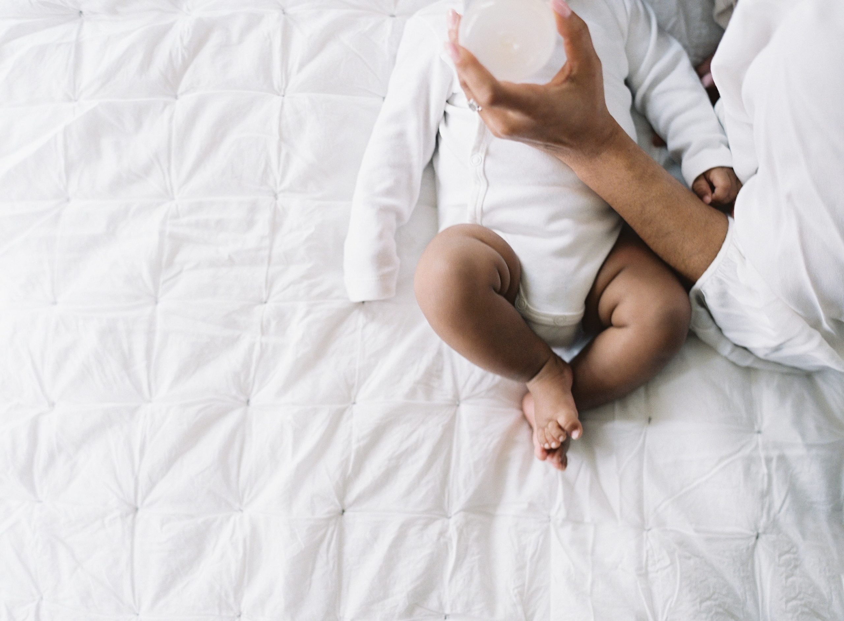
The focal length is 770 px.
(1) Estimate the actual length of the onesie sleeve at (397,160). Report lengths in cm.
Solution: 22.5 cm.
